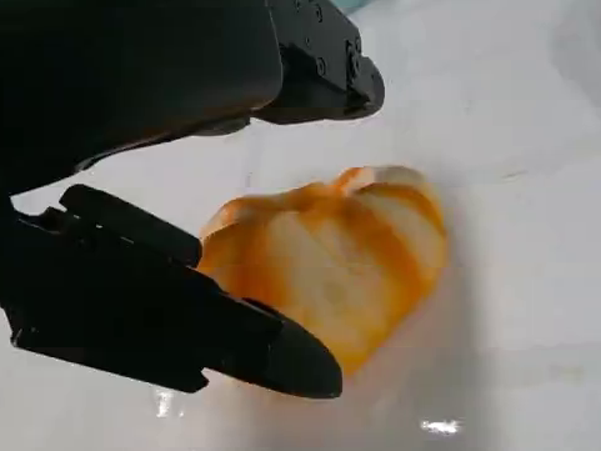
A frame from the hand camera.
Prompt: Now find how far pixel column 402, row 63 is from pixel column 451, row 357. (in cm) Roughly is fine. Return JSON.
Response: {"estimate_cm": 20}

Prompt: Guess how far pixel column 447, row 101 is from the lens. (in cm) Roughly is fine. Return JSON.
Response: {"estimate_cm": 26}

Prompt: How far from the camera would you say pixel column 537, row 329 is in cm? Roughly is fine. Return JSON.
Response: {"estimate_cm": 16}

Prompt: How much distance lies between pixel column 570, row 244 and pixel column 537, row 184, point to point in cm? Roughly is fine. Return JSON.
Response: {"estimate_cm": 3}

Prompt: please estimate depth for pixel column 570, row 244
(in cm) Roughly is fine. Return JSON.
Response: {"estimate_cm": 18}

